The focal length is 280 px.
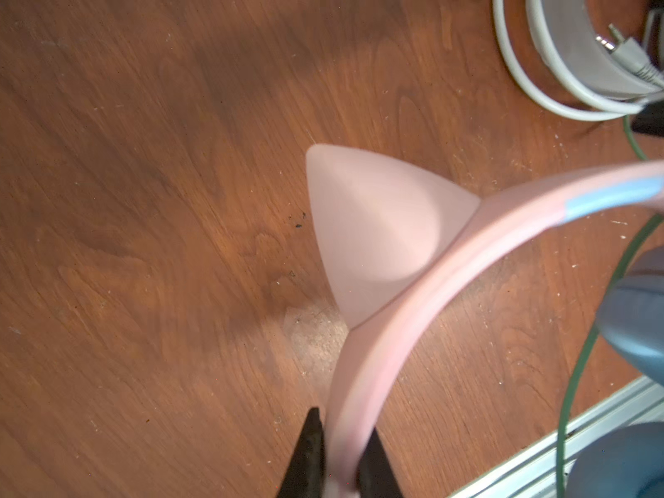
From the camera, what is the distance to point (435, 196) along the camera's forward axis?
7.0cm

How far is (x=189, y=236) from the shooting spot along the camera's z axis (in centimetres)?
19.6

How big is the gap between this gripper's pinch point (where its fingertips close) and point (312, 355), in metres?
0.138

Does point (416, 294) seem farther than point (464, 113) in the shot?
No

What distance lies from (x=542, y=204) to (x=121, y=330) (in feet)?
0.808

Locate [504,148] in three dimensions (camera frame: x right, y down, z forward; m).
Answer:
(0.139, -0.075, 0.224)

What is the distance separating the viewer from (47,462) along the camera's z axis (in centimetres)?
20.6

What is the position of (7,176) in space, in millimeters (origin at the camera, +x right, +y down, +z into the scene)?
(-194, -40, 175)

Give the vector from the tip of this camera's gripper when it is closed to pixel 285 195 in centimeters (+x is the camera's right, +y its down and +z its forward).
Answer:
(-3.5, -8.9, 11.0)

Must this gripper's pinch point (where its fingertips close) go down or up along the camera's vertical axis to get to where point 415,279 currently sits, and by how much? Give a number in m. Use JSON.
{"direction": "up", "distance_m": 0.047}

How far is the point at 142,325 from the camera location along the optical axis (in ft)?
0.659

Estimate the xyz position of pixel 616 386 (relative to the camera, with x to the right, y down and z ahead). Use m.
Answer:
(0.312, 0.140, 0.292)

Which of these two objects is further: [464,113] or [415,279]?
[464,113]

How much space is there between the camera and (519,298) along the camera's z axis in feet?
0.823

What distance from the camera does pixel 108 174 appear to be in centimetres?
18.3

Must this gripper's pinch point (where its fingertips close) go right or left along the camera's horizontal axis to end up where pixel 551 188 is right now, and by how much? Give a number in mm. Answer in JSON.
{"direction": "right", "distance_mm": 47}

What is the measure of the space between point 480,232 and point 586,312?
1.005ft

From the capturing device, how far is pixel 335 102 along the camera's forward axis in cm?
19.8

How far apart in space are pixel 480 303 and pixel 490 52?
18.7 cm

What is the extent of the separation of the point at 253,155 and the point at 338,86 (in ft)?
0.241

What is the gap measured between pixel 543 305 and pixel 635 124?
212 mm

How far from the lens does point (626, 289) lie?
0.089 meters

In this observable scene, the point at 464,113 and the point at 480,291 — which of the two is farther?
the point at 480,291

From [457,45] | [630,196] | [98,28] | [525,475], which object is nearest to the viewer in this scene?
[630,196]

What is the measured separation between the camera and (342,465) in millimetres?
65

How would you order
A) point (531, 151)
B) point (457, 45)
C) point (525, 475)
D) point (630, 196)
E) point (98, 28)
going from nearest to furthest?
point (630, 196) < point (98, 28) < point (457, 45) < point (531, 151) < point (525, 475)

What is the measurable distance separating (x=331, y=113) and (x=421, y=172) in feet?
0.467
